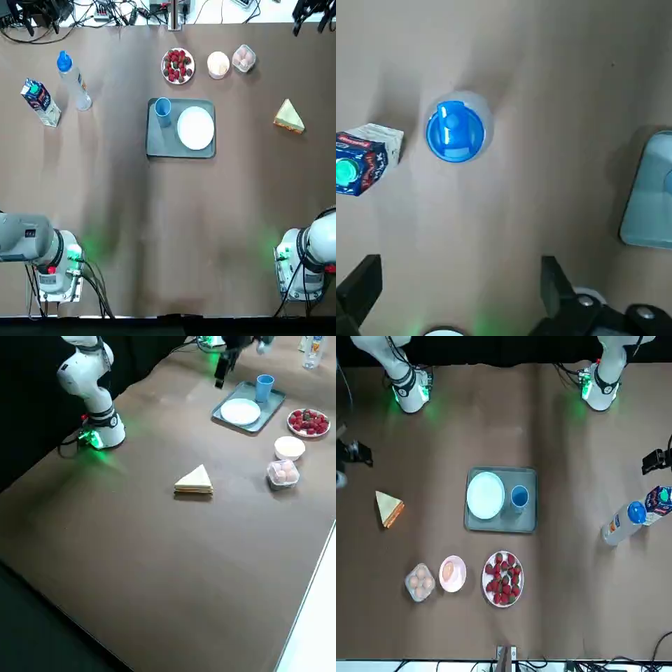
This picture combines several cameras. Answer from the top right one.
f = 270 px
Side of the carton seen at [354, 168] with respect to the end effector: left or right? Looks like left.
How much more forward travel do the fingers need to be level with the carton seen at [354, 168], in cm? I'd say 20.4 centimeters.
